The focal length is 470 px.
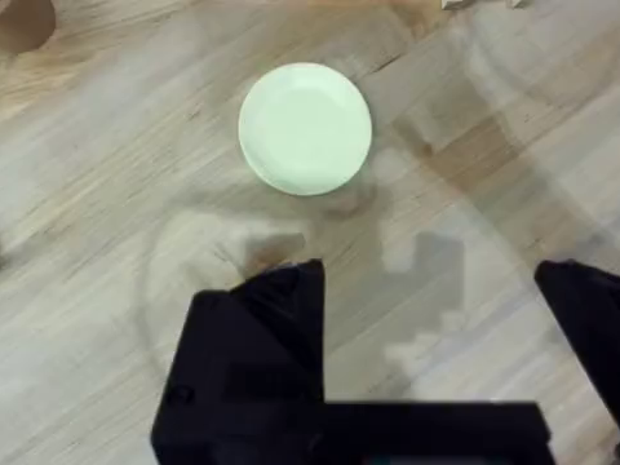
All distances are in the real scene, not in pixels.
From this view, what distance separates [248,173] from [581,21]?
13.44 inches

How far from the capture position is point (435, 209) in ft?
1.381

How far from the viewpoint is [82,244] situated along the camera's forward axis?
402mm

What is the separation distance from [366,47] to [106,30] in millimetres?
224

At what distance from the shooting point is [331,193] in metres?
0.415

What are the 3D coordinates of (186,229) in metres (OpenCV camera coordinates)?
(-0.106, -0.003, 0.407)

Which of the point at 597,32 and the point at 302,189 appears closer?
the point at 302,189

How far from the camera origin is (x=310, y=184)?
0.407 metres

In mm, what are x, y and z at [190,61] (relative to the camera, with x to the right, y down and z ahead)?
(-103, -148, 411)

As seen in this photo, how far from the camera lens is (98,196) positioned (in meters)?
0.404

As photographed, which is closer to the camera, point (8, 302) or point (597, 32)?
point (8, 302)

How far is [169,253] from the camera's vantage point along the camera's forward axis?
0.406 m

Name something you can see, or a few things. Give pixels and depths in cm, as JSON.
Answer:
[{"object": "cream plate", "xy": [305, 128], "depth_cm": 41.2}]

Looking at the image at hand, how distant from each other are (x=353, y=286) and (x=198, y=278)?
135mm

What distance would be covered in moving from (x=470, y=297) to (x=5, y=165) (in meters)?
0.415

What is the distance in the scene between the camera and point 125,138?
406mm

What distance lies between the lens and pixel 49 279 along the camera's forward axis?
0.399 meters
